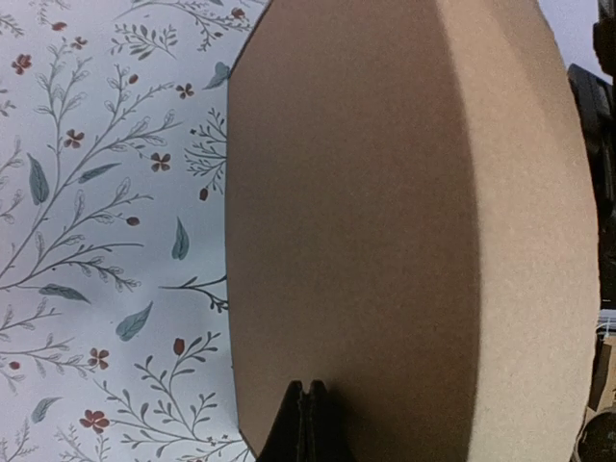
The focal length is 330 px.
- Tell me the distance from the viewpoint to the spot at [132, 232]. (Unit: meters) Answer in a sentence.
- The spot at [132, 232] appears at a camera distance of 0.19m.
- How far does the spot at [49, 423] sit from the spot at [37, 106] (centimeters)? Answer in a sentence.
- The estimated distance from the spot at [49, 423] to the spot at [37, 106] is 21cm.
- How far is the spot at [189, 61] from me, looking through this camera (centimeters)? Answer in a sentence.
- The distance between the lens and the spot at [189, 61] is 21cm.
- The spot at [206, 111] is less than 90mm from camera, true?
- No
